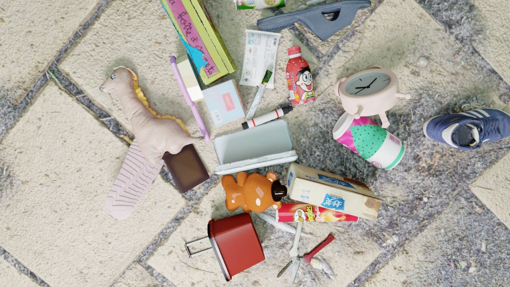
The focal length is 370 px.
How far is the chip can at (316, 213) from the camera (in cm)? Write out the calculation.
Edge pixels: (275, 216), (357, 216)
Physical span across the view: about 21.6 cm
Span in the image = 357 - 275 = 82 px
Distance = focal length * physical span / span in the image = 370 * 21.6 / 82 = 97.5 cm
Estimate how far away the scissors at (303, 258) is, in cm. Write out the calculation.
Edge pixels: (301, 221), (278, 277)
Physical span across the view: about 16.5 cm
Span in the image = sqrt((301 - 278)^2 + (277 - 221)^2) = 61 px
Distance = focal length * physical span / span in the image = 370 * 16.5 / 61 = 100.1 cm
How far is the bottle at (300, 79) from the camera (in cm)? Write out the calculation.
Edge pixels: (293, 46), (303, 104)
Physical span across the view: about 14.2 cm
Span in the image = sqrt((303 - 293)^2 + (104 - 46)^2) = 59 px
Distance = focal length * physical span / span in the image = 370 * 14.2 / 59 = 89.1 cm
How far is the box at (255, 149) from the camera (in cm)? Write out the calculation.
Edge pixels: (214, 171), (295, 151)
Physical span across the view: about 20.8 cm
Span in the image = sqrt((295 - 214)^2 + (171 - 151)^2) = 83 px
Distance = focal length * physical span / span in the image = 370 * 20.8 / 83 = 92.7 cm
